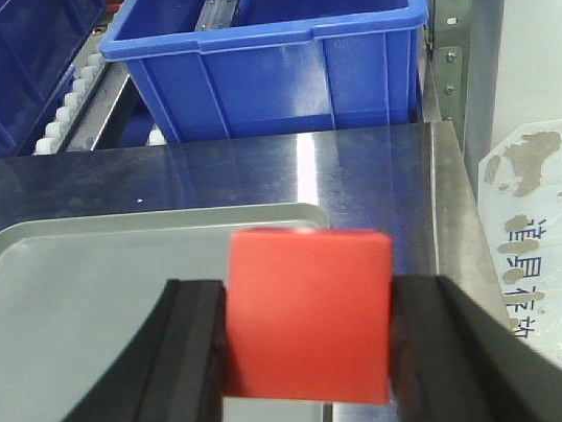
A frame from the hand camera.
the red block width (real) (metres) = 0.03
the red block camera distance (metres) = 0.10
